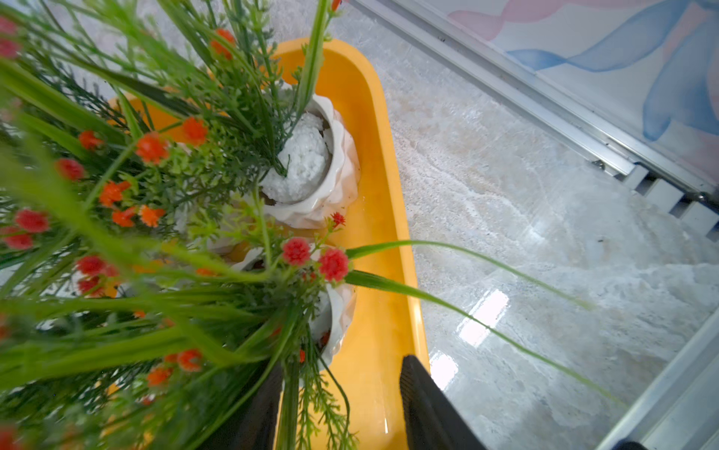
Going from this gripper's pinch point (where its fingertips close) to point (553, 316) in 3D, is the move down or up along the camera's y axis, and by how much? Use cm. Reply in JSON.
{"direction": "down", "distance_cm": 2.5}

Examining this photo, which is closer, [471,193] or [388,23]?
[471,193]

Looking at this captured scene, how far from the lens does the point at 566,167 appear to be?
227 millimetres

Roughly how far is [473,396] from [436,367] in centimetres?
3.8

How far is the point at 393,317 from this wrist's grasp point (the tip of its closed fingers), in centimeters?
16.0

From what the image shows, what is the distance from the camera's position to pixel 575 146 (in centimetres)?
22.9

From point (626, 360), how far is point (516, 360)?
0.085m

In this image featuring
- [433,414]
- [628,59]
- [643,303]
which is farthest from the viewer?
[643,303]

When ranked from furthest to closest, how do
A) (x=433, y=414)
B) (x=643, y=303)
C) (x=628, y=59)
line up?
(x=643, y=303), (x=628, y=59), (x=433, y=414)

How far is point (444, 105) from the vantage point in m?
0.246

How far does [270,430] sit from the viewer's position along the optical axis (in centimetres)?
8.2

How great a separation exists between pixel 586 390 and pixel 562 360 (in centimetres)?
2.9

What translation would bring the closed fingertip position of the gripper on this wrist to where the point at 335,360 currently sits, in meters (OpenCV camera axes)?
(-0.012, 0.077, 0.162)

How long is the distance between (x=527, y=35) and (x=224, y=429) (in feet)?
1.055

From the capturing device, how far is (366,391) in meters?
0.250

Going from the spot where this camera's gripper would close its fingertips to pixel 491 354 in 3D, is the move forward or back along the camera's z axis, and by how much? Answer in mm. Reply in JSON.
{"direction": "forward", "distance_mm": 136}

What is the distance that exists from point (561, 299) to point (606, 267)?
0.145 feet

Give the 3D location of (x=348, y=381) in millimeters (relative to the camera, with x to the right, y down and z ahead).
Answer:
(2, 146, 253)

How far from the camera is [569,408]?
8.61 inches

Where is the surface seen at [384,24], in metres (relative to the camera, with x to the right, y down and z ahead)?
(0.040, -0.196, 0.265)

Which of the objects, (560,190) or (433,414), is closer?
(433,414)

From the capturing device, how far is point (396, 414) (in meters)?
0.244

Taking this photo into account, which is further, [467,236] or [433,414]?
[467,236]

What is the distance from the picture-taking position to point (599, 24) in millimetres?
185

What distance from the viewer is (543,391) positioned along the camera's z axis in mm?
223

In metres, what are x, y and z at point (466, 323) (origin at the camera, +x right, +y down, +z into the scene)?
(0.112, 0.085, 0.235)
